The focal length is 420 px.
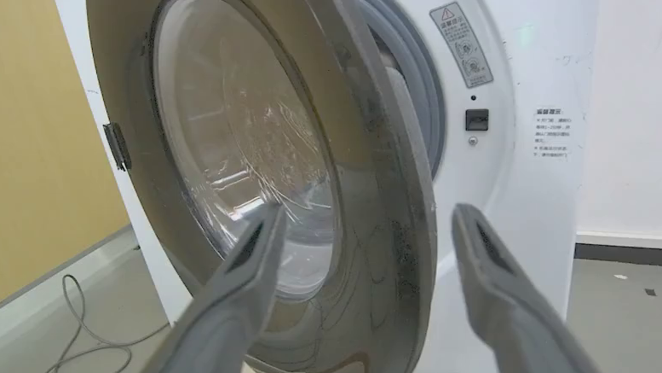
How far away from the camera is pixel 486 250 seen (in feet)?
0.299

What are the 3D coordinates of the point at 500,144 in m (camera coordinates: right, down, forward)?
(0.171, -0.042, 0.410)

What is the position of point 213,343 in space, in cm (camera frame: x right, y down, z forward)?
(-2.0, 2.7, 7.3)

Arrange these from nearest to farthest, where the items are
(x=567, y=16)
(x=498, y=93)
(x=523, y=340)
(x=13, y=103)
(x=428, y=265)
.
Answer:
(x=523, y=340)
(x=428, y=265)
(x=567, y=16)
(x=498, y=93)
(x=13, y=103)

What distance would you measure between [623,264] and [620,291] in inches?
4.26

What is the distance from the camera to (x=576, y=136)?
364 millimetres

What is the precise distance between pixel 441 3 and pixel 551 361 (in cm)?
37.9

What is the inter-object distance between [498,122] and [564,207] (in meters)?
0.106

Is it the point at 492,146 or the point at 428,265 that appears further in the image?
the point at 492,146

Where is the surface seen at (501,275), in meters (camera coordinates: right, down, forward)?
(0.035, 0.018, 0.083)

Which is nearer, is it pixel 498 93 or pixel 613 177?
pixel 498 93

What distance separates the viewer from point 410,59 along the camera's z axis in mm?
411

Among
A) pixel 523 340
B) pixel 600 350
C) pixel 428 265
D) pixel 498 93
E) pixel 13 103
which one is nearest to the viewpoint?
pixel 523 340

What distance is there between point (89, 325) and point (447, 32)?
1047 millimetres

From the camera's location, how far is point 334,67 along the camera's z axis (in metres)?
0.206

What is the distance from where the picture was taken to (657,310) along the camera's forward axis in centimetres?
75.4

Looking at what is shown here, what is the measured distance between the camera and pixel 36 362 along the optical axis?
917 millimetres

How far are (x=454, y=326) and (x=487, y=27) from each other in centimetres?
34.6

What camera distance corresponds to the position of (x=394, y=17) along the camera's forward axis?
1.317 feet

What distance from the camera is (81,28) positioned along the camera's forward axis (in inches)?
21.41

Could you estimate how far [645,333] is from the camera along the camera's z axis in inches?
28.02

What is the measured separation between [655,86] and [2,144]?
4.556ft

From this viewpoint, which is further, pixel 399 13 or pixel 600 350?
pixel 600 350
